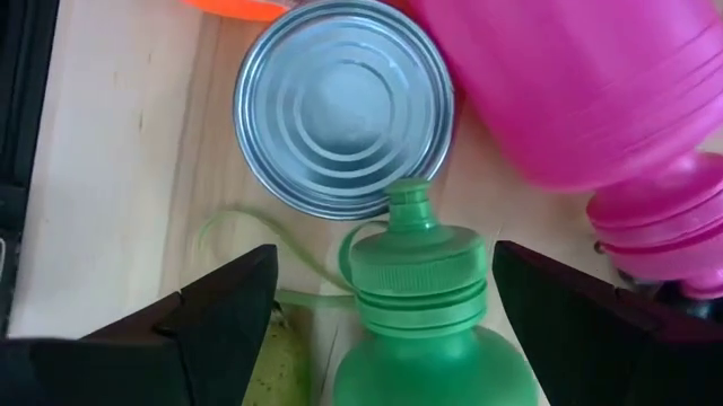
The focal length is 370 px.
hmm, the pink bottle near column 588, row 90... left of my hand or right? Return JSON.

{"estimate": "right"}

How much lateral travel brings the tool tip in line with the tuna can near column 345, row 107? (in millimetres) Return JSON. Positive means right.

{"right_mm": -16}

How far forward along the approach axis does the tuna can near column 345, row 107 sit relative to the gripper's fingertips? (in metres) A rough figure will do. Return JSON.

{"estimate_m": 0.05}

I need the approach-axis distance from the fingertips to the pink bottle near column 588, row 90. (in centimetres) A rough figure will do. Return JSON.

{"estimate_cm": 2}

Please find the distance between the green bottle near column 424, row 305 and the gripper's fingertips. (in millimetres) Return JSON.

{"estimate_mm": 16}

